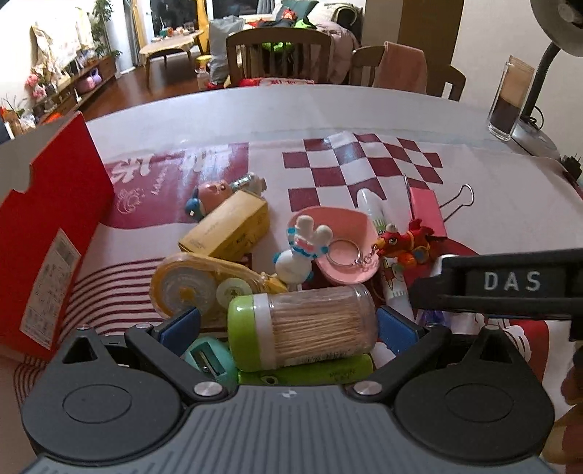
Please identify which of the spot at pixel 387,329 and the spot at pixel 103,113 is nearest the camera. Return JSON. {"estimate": "spot at pixel 387,329"}
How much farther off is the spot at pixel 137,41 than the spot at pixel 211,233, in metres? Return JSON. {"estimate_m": 2.732}
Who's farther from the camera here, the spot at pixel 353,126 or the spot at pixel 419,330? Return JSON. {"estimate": "spot at pixel 353,126"}
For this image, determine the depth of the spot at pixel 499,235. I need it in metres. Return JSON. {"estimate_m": 0.232}
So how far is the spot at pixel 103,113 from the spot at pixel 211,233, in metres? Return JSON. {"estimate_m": 3.048}
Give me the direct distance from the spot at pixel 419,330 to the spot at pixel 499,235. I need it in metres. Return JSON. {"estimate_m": 0.229}
